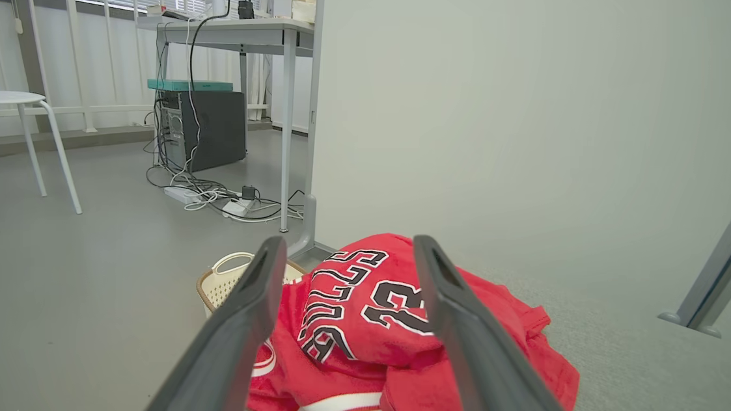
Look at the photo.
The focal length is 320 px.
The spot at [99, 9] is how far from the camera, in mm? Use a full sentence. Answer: Relative to the camera, the spot at [99, 9] sits at a depth of 1879 mm.
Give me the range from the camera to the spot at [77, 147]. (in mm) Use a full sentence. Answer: The spot at [77, 147] has a depth from the camera of 1950 mm.
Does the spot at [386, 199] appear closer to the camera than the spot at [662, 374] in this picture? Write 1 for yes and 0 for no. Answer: 0
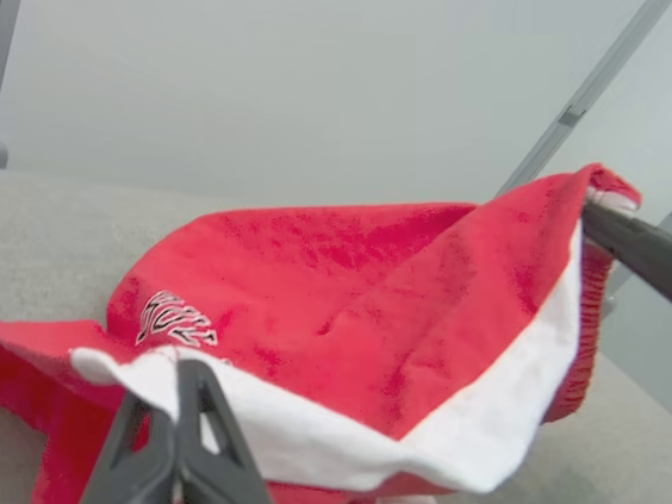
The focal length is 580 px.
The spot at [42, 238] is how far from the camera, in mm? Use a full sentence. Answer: Relative to the camera, the spot at [42, 238] sits at a depth of 282 mm.
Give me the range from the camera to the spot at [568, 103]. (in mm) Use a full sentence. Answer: The spot at [568, 103] has a depth from the camera of 1198 mm.
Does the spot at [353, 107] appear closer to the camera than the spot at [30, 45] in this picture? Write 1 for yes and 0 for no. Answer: 0
